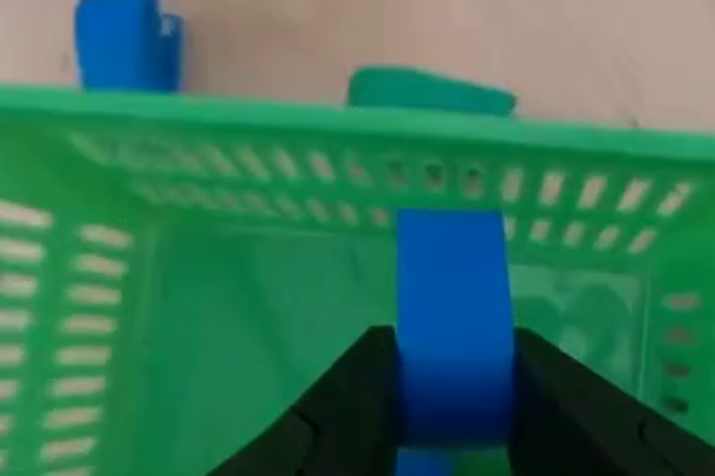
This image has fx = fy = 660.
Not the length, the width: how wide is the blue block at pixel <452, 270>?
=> About 1.6 cm.
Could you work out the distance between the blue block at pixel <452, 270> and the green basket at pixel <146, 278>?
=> About 9.7 cm.
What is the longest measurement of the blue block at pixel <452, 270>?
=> About 3.5 cm.
